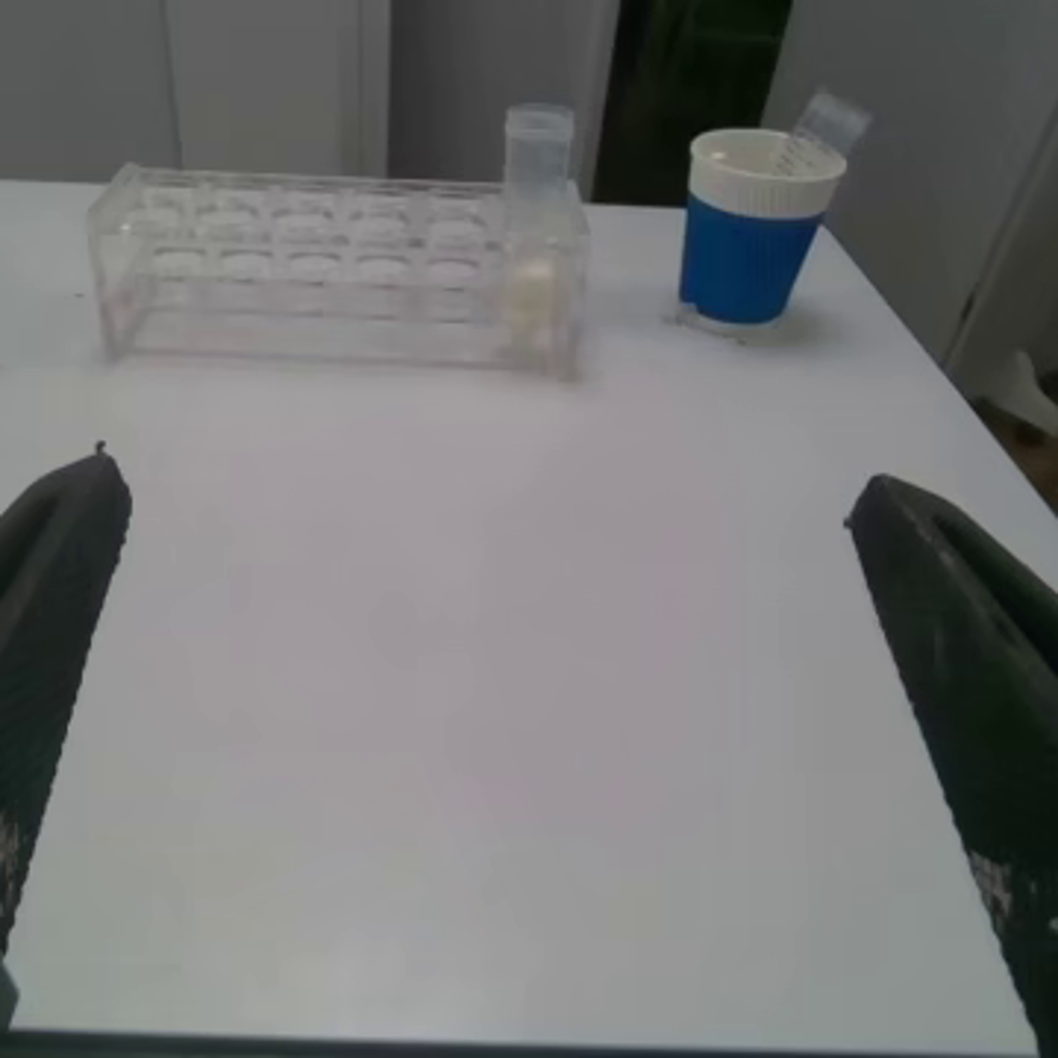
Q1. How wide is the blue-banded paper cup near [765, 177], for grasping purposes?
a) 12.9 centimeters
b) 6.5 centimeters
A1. b

